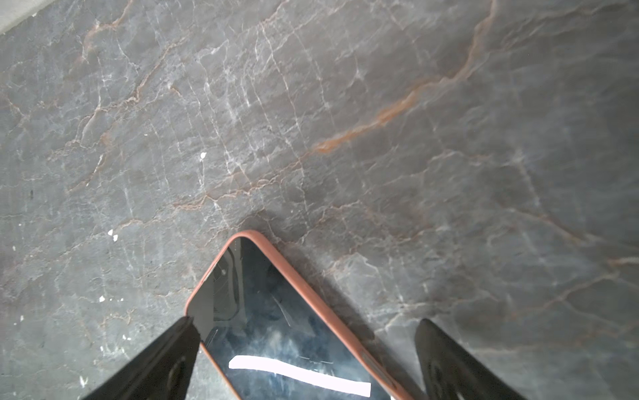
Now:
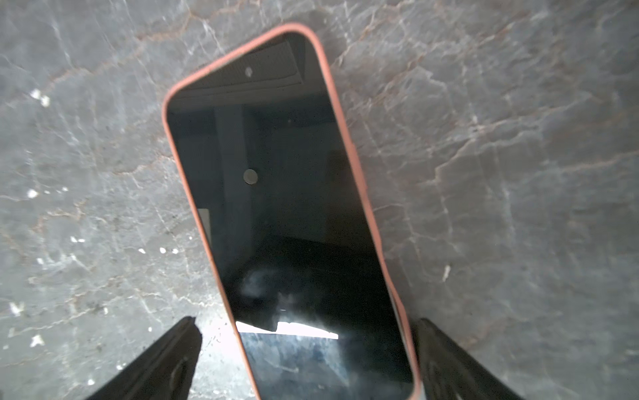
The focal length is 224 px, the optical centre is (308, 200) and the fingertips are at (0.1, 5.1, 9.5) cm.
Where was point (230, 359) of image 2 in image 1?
out of view
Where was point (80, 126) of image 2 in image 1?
[134, 258]
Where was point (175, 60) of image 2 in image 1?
[195, 223]
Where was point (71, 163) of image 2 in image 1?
[127, 282]
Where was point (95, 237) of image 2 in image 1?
[138, 338]
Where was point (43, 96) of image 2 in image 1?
[114, 234]
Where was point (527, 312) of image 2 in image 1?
out of view
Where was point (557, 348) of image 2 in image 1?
out of view
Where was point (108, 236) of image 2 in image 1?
[146, 339]
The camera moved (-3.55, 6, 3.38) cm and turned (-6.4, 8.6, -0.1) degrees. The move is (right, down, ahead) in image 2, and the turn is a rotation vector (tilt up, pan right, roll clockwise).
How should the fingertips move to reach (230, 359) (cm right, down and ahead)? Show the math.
Match in image 1: out of view, so can't triangulate
Estimated depth ≈ 11.6 cm
Right of the camera ≈ -4.0 cm
Down from the camera ≈ 7.7 cm
From the fingertips = (right, down, depth) - fingertips = (-4.0, 7.7, 11.6) - (0.1, 5.1, 9.5) = (-4.1, 2.6, 2.1) cm
Is that point where the fingertips would close? no
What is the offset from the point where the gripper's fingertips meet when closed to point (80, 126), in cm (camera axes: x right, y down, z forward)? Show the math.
Match in image 1: (134, 258)
Lens distortion: small, but non-square pixels can throw off triangulation
Estimated depth ≈ 12.0 cm
Right of the camera ≈ -12.2 cm
Down from the camera ≈ -3.7 cm
From the fingertips = (right, down, depth) - fingertips = (-12.2, -3.7, 12.0) - (0.1, 5.1, 9.5) = (-12.3, -8.8, 2.5) cm
Is that point where the fingertips would close? no
